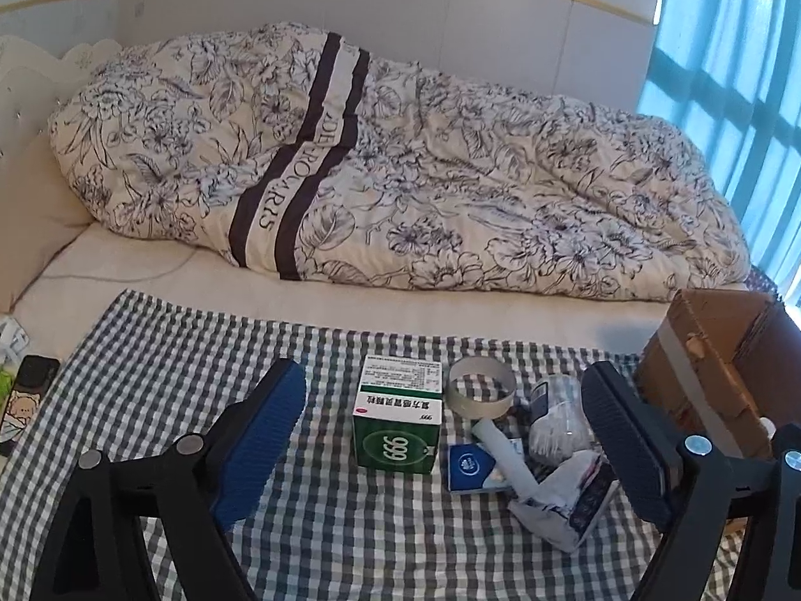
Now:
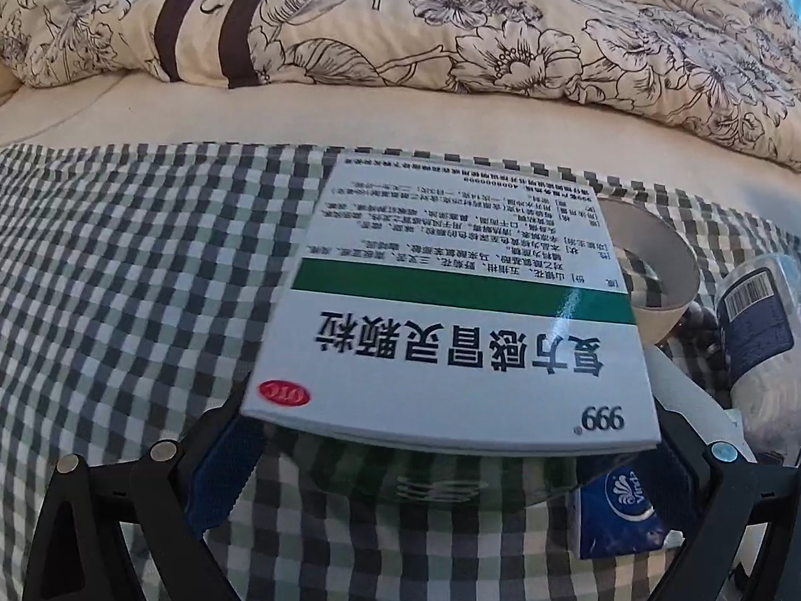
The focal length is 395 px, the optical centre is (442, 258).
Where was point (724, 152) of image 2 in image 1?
[591, 303]
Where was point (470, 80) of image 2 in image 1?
[420, 284]
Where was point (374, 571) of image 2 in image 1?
[375, 493]
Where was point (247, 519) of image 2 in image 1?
[327, 476]
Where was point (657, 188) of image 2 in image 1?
[517, 343]
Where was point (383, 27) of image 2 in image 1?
[372, 256]
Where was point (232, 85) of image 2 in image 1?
[282, 278]
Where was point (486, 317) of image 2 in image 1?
[403, 397]
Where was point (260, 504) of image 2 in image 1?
[333, 470]
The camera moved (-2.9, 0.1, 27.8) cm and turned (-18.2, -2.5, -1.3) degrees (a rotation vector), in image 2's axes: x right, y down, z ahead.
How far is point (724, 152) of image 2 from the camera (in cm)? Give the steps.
Same point in image 1: (591, 303)
Lens distortion: too large to triangulate
Estimated depth ≈ 34.0 cm
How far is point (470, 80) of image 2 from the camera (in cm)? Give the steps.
Same point in image 1: (420, 284)
Lens distortion: too large to triangulate
Estimated depth ≈ 30.6 cm
